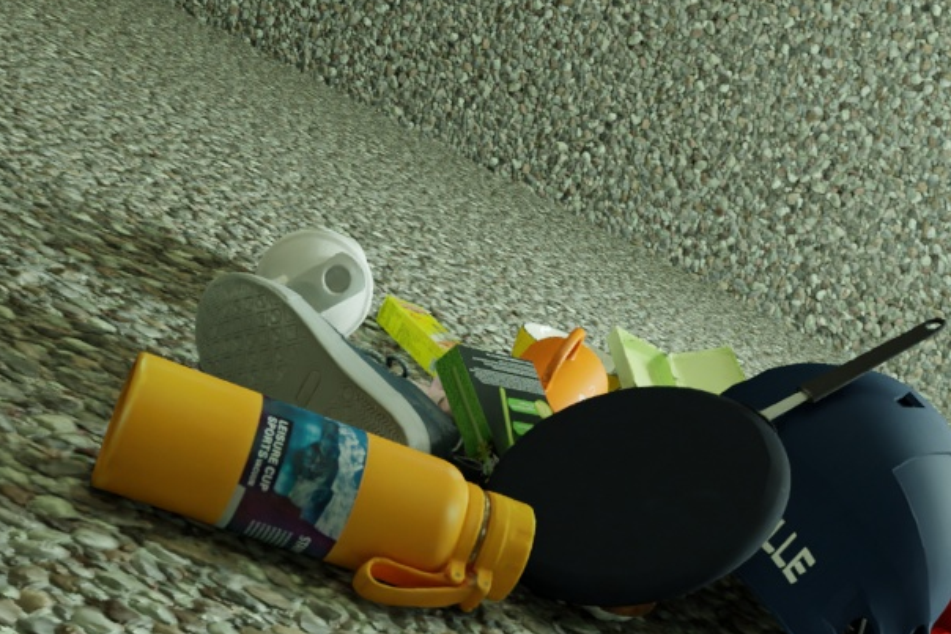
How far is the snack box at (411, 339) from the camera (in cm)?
133.8
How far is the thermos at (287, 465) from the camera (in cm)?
79.4
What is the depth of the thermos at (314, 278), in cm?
124.3
